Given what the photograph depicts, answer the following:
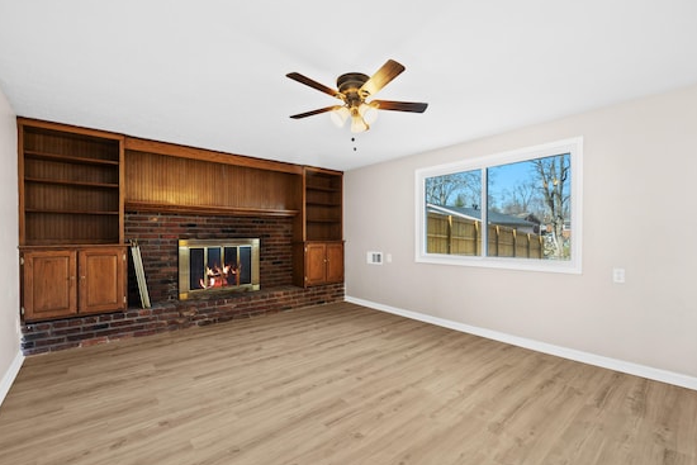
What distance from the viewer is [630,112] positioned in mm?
2748

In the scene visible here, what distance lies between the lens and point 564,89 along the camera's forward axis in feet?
8.42

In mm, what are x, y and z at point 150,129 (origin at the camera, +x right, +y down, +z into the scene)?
(-2198, -1138, 3782)

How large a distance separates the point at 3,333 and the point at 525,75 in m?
4.46

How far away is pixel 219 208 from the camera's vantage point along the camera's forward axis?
15.8 ft

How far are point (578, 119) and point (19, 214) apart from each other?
5.51m

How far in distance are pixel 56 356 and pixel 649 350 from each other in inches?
214

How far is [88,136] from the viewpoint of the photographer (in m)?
3.79

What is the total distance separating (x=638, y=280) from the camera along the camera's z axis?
268 cm

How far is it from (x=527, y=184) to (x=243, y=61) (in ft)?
9.93

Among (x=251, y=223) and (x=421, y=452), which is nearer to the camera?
(x=421, y=452)

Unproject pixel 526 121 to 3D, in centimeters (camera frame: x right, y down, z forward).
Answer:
(180, -112, 326)

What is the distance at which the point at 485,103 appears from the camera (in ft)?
9.34

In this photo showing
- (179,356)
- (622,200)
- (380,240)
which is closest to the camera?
(622,200)

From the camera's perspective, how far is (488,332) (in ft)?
12.2

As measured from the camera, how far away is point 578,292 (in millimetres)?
3028

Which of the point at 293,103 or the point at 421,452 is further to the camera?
the point at 293,103

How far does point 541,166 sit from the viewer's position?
135 inches

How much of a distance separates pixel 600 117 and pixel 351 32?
2.49 m

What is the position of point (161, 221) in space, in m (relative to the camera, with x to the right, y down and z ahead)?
(-2.53, -0.15, 4.57)

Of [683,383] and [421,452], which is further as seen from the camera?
[683,383]

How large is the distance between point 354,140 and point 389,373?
2557 mm

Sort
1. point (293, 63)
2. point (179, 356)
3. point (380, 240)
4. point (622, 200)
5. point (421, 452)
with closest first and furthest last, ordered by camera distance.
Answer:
1. point (421, 452)
2. point (293, 63)
3. point (622, 200)
4. point (179, 356)
5. point (380, 240)
